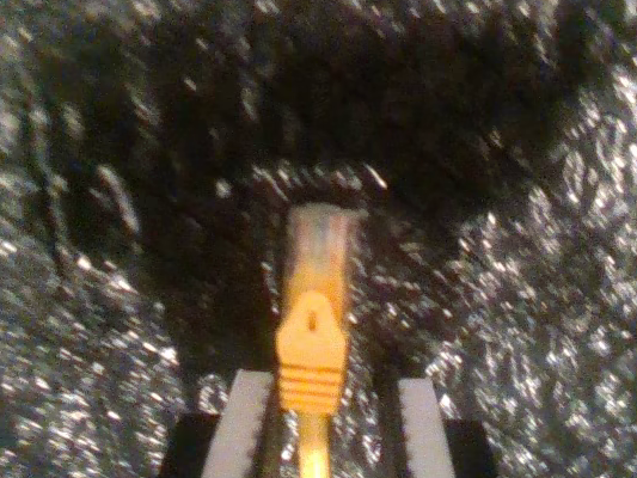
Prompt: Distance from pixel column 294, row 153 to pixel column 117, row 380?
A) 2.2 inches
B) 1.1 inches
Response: A)

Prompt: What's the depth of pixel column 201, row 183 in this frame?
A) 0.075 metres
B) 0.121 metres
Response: B)

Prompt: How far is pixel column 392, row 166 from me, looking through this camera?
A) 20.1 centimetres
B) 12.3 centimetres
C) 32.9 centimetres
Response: B)

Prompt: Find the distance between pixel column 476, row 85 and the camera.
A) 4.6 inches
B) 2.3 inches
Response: A)

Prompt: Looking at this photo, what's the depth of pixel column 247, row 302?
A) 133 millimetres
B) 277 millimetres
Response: A)

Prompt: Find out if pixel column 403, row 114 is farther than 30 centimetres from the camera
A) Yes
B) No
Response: B)

